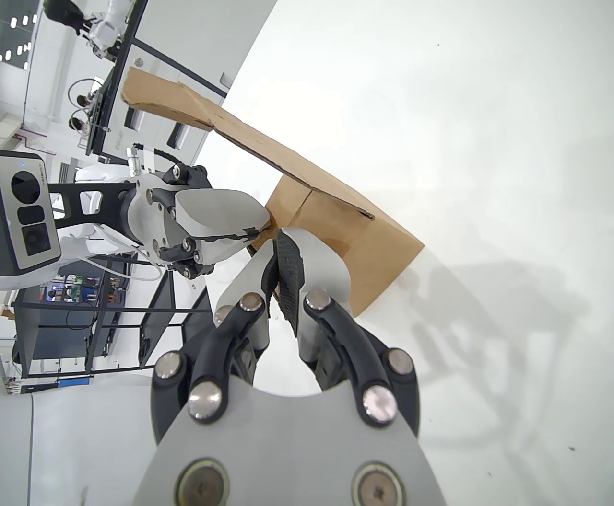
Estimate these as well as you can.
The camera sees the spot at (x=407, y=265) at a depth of 0.17 m.
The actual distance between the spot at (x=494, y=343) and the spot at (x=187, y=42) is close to 0.89 m.
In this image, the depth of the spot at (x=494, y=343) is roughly 0.13 m.
